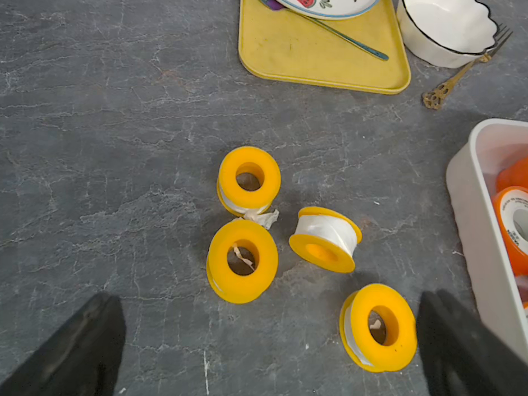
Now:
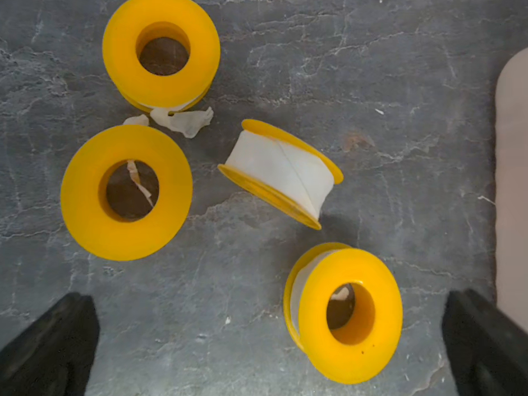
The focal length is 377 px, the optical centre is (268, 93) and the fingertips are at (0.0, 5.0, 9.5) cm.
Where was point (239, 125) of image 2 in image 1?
[295, 217]
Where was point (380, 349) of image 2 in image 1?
[406, 347]
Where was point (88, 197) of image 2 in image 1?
[222, 263]
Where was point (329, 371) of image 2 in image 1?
[378, 363]
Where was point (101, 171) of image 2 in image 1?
[227, 247]
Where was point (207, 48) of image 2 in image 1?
[273, 173]
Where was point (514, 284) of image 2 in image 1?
[485, 304]
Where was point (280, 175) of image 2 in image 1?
[328, 232]
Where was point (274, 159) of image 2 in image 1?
[323, 224]
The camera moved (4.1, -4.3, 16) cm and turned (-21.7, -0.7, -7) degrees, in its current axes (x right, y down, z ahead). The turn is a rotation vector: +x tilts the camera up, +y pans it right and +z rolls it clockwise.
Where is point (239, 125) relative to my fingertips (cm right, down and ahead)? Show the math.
Same point in image 1: (295, 217)
Lens distortion: small
Without the rotation = (295, 217) rotated by (21.7, 0.7, 7) degrees = (292, 73)
Parallax in x = 292 − 239 = 53 px
Pixels from centre = 292 − 268 = 24 px
Depth = (focal length × move right − pixels from centre × move ahead) / parallax = (377 × 4.1 − 24 × 16) / 53 = (1545.7 − 384) / 53 = 1161.7 / 53 = 21.9 cm
Right of the camera ≈ -1.7 cm
Down from the camera ≈ 1.7 cm
From the fingertips = (right, down, depth) − fingertips = (-1.7, 1.7, 21.9) − (0.0, 5.0, 9.5) = (-1.7, -3.3, 12.4) cm
Between the fingers? no
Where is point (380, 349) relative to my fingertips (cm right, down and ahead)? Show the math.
Same point in image 1: (406, 347)
Lens distortion: small
Without the rotation = (406, 347) rotated by (21.7, 0.7, 7) degrees = (370, 188)
Parallax in y = 188 − 349 = -161 px
Pixels from centre = 188 − 93 = 95 px
Depth = (focal length × move down − pixels from centre × move ahead) / parallax = (377 × (-4.3) − 95 × 16) / (-161) = (-1621.1 − 1520) / (-161) = -3141.1 / (-161) = 19.5 cm
Right of the camera ≈ 5.8 cm
Down from the camera ≈ 12.4 cm
From the fingertips = (right, down, depth) − fingertips = (5.8, 12.4, 19.5) − (0.0, 5.0, 9.5) = (5.8, 7.4, 10.0) cm
Between the fingers? no
